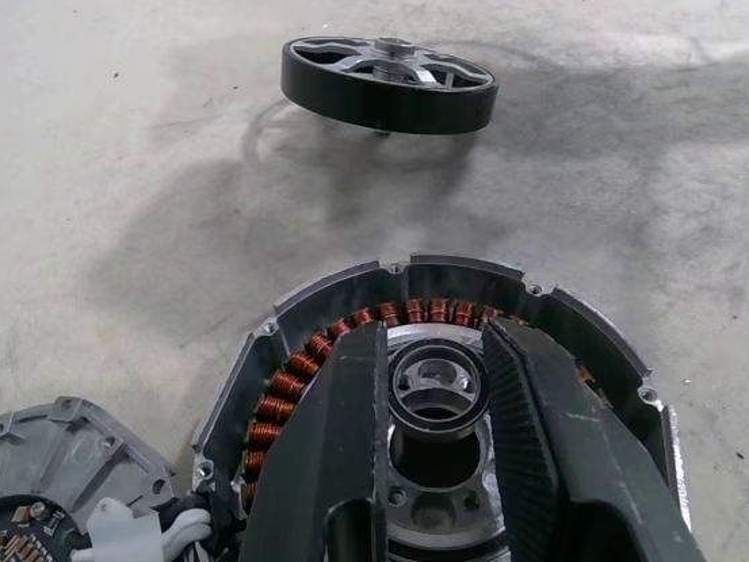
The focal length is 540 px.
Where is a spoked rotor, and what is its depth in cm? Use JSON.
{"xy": [388, 85], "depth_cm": 17.3}
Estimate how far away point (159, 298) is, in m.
0.17
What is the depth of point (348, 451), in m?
0.07
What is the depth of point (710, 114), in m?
0.22
